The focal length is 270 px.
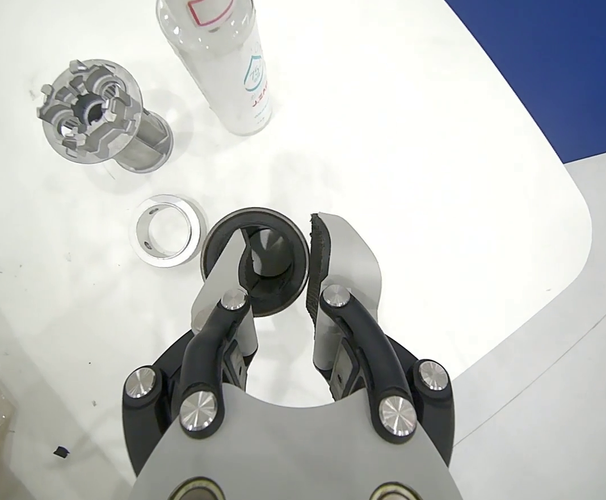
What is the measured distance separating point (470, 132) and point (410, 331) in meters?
0.156

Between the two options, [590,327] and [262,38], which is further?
[590,327]

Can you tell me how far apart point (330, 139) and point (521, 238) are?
0.536 ft

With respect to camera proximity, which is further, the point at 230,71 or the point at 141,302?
the point at 141,302

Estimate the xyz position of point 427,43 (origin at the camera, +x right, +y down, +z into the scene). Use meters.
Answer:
(0.096, -0.159, 0.190)

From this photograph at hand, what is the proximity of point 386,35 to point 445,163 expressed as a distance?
4.28 inches

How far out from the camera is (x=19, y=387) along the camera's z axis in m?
0.201

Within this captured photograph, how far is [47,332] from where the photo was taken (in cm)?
19.9

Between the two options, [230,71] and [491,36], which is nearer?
[230,71]

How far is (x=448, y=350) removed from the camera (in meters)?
0.199

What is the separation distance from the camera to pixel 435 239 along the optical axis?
196 millimetres

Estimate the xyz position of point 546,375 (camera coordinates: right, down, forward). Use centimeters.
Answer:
(81.6, 43.0, 87.6)

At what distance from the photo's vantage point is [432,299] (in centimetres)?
19.7

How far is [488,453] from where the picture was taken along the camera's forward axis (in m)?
0.879

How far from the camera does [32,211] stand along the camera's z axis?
0.195 meters

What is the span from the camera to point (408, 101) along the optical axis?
0.192 metres

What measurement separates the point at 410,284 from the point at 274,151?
0.137 meters

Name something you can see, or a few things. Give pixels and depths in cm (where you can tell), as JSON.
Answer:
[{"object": "silver ring", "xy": [167, 231]}, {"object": "clear spray bottle", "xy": [221, 44]}, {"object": "toothed metal hub", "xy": [97, 112], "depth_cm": 14.5}, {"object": "black ring", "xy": [266, 217]}]
